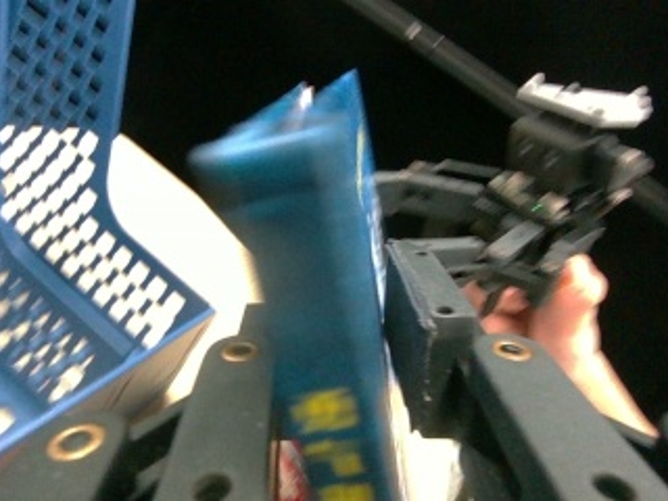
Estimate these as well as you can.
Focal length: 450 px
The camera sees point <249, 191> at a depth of 6.1 centimetres.
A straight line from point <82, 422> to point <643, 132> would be 134.3 centimetres long.
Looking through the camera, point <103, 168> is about 31.0 centimetres away.
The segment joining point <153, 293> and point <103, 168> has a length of 9.5 centimetres.
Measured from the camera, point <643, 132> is 111.7 centimetres away.
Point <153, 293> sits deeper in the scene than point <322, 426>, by 23.4 centimetres.
